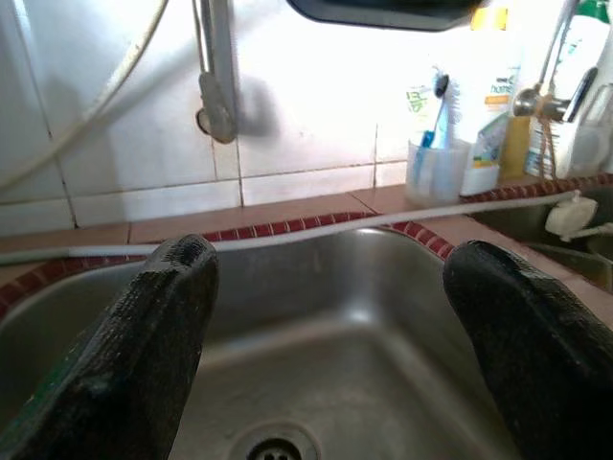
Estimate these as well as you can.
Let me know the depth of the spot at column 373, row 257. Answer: ~45.7 centimeters.
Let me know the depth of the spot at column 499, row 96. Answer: ~47.7 centimeters.
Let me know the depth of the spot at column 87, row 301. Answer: ~36.2 centimeters.
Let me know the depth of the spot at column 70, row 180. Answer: ~40.8 centimeters.
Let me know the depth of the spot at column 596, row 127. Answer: ~57.4 centimeters.
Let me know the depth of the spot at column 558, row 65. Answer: ~54.5 centimeters.
